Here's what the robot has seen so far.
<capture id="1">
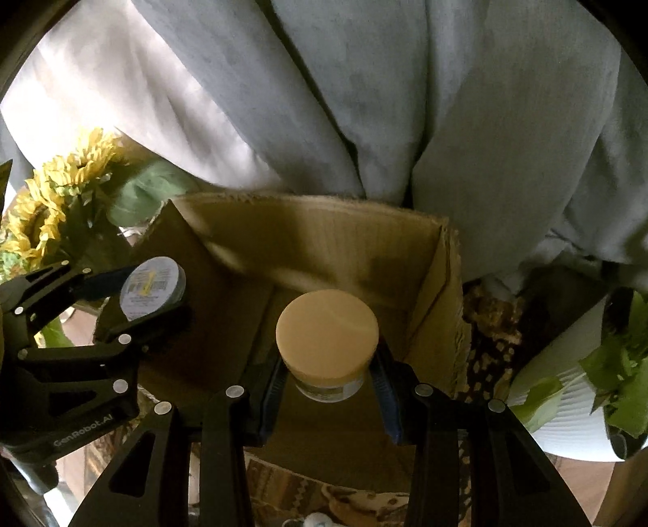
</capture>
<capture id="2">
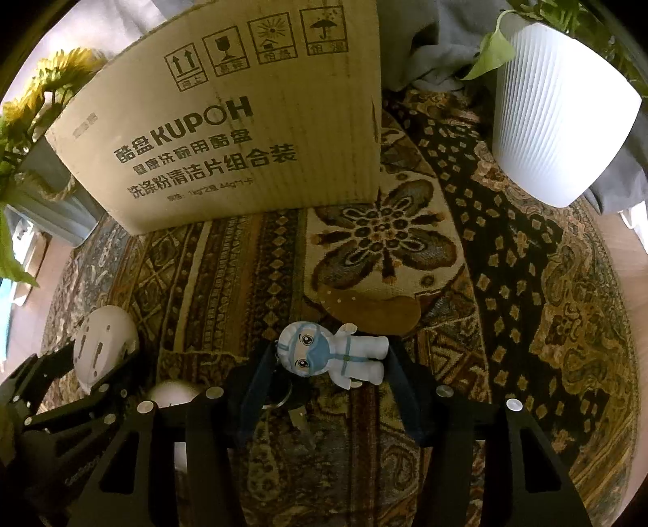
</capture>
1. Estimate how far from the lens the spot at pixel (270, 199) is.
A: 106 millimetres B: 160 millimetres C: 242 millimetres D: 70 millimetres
B
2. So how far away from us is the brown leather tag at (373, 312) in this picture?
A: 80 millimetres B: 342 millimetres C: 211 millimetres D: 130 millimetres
D
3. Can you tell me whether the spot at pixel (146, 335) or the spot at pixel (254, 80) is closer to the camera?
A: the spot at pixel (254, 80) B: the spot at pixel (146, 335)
A
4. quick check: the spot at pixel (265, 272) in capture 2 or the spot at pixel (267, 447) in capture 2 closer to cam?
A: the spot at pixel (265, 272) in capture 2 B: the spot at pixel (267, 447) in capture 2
B
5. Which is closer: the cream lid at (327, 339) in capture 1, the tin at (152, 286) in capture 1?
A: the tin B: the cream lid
B
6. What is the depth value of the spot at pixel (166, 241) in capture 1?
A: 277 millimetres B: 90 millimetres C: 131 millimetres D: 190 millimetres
D
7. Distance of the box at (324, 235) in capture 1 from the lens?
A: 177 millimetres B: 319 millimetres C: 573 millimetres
A
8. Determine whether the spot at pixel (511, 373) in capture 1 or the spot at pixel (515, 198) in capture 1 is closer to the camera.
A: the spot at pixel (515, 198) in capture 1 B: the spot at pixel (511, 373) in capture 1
A
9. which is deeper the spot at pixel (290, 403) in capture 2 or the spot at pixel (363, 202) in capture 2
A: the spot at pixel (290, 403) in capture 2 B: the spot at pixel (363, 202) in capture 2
B
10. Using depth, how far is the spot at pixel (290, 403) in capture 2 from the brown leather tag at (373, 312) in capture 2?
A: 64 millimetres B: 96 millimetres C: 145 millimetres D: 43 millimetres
A
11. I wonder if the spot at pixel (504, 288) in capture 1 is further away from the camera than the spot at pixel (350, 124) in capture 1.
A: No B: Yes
B
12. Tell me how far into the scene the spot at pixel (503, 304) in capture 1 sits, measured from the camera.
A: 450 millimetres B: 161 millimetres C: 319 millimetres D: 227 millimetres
D
